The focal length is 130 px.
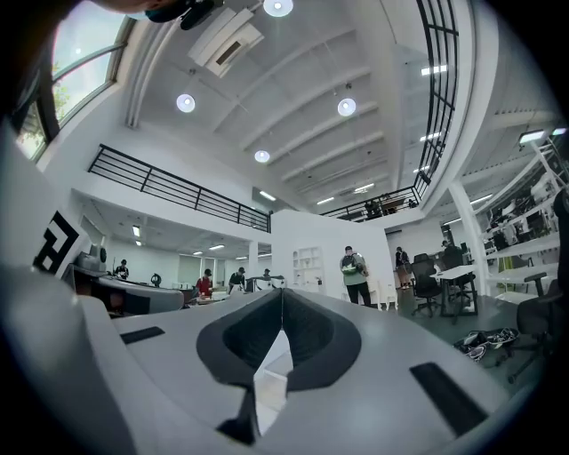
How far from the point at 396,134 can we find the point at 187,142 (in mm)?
6956

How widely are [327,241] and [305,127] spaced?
164.02 inches

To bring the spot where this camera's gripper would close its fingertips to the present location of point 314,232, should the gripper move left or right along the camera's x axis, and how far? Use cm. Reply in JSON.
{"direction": "right", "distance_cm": 90.1}

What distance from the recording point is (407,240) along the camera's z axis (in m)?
3.953

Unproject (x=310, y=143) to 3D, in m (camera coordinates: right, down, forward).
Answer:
(1.039, -3.349, 5.017)

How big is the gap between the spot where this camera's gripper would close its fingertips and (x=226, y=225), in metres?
4.133

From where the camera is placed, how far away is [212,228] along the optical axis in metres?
3.498

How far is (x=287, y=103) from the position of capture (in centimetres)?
342.4

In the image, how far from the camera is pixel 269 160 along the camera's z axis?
5645 millimetres

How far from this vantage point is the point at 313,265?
3.814 m

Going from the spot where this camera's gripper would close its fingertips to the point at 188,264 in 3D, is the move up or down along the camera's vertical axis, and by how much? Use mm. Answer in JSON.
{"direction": "down", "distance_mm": 2244}

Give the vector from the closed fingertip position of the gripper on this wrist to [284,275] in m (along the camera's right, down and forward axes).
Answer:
(-0.041, 1.623, 4.202)

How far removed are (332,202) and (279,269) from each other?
595.3cm

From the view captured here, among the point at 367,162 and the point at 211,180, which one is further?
the point at 367,162

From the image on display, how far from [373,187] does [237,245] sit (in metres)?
8.048

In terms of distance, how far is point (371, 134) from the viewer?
4369 mm

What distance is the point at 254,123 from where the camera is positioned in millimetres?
3980

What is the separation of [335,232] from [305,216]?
1.163 metres

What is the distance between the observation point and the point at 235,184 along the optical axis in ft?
15.219

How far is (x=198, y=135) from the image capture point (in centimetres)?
360.2

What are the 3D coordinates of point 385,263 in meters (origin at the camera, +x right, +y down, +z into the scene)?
(2.443, 0.952, 2.789)

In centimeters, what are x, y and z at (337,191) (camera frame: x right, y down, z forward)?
(308.0, -197.1, 758.5)

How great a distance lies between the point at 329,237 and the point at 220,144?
4.971 meters

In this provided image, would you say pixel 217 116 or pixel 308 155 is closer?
pixel 217 116
